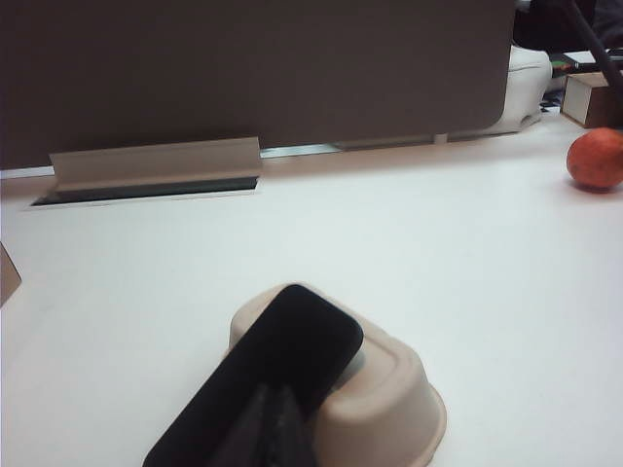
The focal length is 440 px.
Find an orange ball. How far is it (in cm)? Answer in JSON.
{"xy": [596, 159], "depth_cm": 57.0}
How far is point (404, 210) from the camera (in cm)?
59.9
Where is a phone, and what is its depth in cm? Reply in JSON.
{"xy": [283, 365], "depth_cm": 29.2}
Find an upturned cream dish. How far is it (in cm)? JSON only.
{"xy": [384, 390], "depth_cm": 27.9}
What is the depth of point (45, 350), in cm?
41.7
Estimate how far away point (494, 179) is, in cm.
65.8
